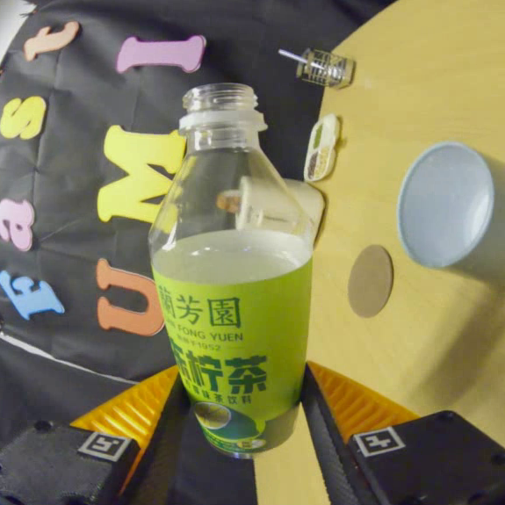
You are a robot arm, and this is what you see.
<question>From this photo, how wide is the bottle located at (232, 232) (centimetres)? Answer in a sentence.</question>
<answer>The true width of the bottle located at (232, 232) is 5.5 centimetres.</answer>
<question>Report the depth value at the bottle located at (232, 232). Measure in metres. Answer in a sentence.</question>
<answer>The camera is separated from the bottle located at (232, 232) by 0.088 metres.</answer>
